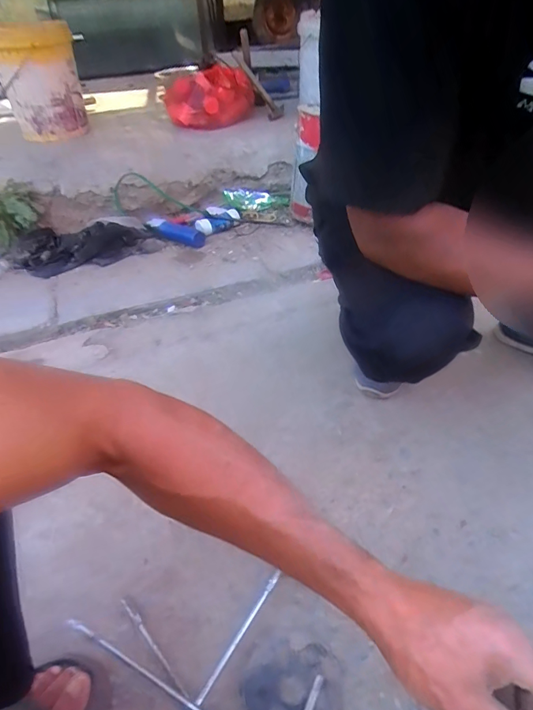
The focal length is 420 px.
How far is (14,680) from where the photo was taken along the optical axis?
0.416m

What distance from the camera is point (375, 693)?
0.469m

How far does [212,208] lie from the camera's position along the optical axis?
5.063ft

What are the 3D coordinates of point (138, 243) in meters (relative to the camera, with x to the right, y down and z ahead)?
(-0.447, -0.390, 1.460)

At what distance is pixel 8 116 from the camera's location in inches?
73.10

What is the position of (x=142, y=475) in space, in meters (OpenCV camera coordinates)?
(-0.087, 0.085, 0.295)

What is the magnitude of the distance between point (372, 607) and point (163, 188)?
1.556m

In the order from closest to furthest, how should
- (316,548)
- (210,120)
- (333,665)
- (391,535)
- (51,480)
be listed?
(51,480) → (316,548) → (333,665) → (391,535) → (210,120)

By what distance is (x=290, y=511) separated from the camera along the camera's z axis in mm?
301

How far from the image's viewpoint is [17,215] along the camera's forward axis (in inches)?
55.37

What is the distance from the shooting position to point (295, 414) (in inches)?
31.93

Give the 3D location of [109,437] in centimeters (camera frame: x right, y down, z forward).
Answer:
(-10.5, 5.5, 28.0)

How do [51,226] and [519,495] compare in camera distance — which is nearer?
[519,495]

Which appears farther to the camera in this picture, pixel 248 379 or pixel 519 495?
pixel 248 379

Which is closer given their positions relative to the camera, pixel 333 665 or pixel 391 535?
pixel 333 665

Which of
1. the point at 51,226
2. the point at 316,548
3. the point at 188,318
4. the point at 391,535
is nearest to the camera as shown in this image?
the point at 316,548

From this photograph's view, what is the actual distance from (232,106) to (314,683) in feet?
6.086

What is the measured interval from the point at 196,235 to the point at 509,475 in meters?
1.153

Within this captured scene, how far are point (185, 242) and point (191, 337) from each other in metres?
0.538

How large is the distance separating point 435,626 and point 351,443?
47.9 cm

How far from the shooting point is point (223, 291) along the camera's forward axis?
1233mm

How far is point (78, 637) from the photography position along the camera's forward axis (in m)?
0.535

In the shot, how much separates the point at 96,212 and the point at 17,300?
437 mm
